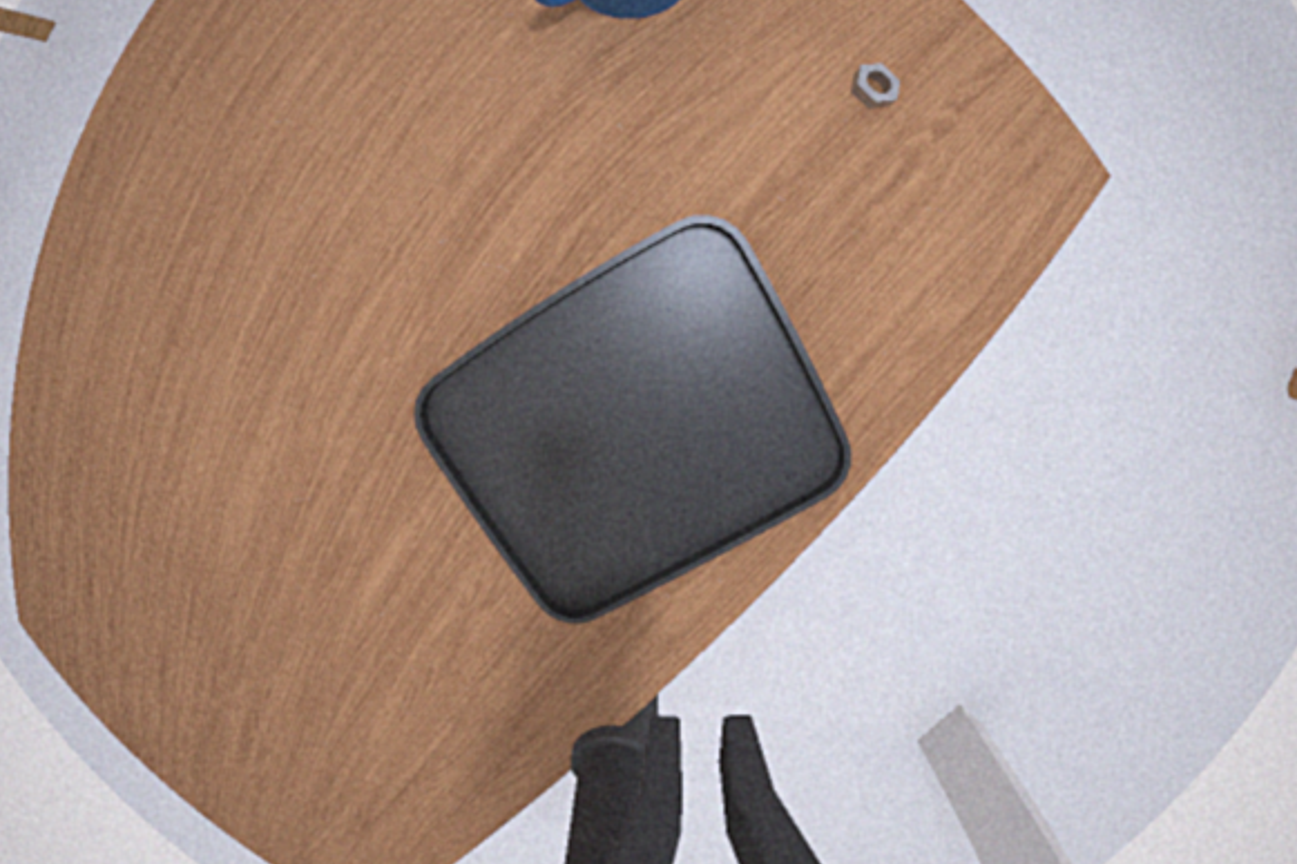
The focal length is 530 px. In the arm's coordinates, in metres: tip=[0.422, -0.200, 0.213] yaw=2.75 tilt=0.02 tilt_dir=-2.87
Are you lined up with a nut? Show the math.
Nut: pixel (880, 79)
Going straight down, the gripper lands at: (669, 461)
Error right in the image ≈ 0.159 m
Error up in the image ≈ 0.310 m
Image right, in the arm's axes = (cos(yaw), sin(yaw)) = (cos(2.75), sin(2.75)) = (-0.924, 0.382)
Image up, in the arm's axes = (-sin(yaw), cos(yaw)) = (-0.382, -0.924)
Move = error right * image right + error up * image up = 0.159 * (-0.924, 0.382) + 0.310 * (-0.382, -0.924) = (-0.265, -0.226) m
Goal = tip + move = (0.422, -0.200) + (-0.265, -0.226) = (0.157, -0.426) m
Length of the move = sqrt((-0.265)^2 + (-0.226)^2) = 0.348 m
Lined up (within 0.02 m)? 0.348 >= 0.02, so no
